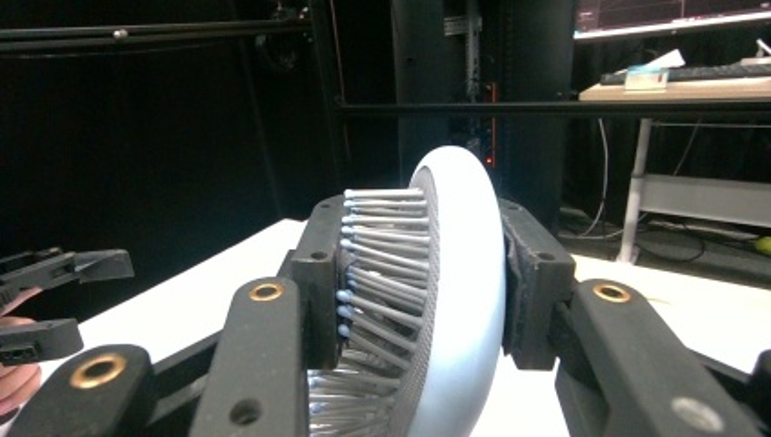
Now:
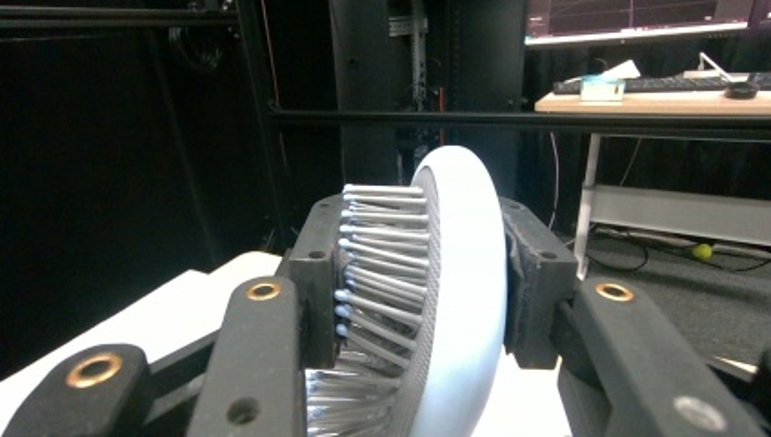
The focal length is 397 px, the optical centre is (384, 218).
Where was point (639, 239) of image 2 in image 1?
[696, 232]
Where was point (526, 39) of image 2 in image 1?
[575, 33]
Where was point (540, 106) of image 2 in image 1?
[585, 96]
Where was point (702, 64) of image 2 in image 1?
[761, 51]
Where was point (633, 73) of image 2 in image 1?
[678, 62]
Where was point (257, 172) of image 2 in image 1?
[323, 160]
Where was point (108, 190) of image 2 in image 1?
[206, 171]
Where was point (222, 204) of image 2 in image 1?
[293, 188]
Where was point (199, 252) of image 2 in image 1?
hidden
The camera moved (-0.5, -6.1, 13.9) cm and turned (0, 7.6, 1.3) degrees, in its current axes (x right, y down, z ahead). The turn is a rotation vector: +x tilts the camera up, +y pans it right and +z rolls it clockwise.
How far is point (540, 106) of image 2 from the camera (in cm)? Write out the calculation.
In image 1: (585, 96)
Lens distortion: small
Without the rotation = (585, 96) rotated by (0, -7.6, -1.3) degrees = (520, 99)
Disparity in x = 520 - 540 = -20 px
Pixels from centre = 520 - 384 = 136 px
Depth = (focal length * move right - pixels from centre * move ahead) / disparity = (397 * (-0.5) - 136 * 13.9) / (-20) = (-198.5 - 1890.4) / (-20) = -2088.9 / (-20) = 104.4 cm
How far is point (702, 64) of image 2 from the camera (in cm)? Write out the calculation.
In image 1: (761, 51)
Lens distortion: small
Without the rotation = (761, 51) rotated by (0, -7.6, -1.3) degrees = (668, 61)
Disparity in x = 668 - 702 = -34 px
Pixels from centre = 668 - 384 = 284 px
Depth = (focal length * move right - pixels from centre * move ahead) / disparity = (397 * (-0.5) - 284 * 13.9) / (-34) = (-198.5 - 3947.6) / (-34) = -4146.1 / (-34) = 121.9 cm
